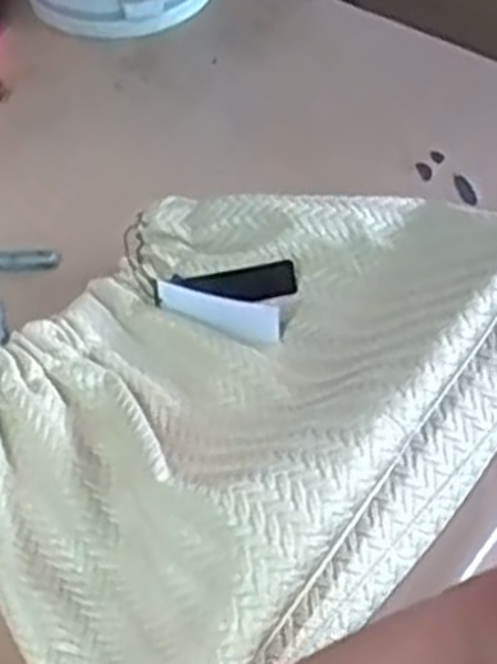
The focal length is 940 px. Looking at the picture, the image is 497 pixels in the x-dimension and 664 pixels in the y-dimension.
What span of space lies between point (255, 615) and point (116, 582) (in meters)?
0.09

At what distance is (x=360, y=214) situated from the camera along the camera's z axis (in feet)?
1.68

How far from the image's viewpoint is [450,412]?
1.507ft

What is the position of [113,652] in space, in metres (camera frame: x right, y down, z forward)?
(-0.054, 0.128, 0.375)

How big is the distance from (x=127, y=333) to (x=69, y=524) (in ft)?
0.40

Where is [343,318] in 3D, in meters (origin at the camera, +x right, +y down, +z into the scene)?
(0.050, -0.007, 0.498)

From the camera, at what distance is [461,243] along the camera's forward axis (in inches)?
19.18

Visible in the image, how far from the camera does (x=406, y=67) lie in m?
0.69

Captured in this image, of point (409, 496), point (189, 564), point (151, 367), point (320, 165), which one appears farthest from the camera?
point (320, 165)

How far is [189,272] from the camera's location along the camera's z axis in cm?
51.2

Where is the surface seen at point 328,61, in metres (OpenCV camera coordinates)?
(0.059, -0.197, 0.691)

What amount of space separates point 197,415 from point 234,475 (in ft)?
0.30

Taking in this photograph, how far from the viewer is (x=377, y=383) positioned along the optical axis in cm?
40.8

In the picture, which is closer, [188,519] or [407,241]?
[188,519]

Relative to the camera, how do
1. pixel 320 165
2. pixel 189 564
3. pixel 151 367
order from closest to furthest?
pixel 189 564, pixel 151 367, pixel 320 165

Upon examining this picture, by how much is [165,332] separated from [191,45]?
0.981 feet

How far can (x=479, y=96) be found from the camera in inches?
26.05

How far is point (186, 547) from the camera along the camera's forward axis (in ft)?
1.21

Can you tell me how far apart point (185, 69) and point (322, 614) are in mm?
441

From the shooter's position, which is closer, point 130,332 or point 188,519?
point 188,519

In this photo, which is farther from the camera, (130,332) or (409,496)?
(130,332)

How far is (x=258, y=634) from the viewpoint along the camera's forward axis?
1.114 feet

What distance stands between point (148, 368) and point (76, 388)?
0.05 meters
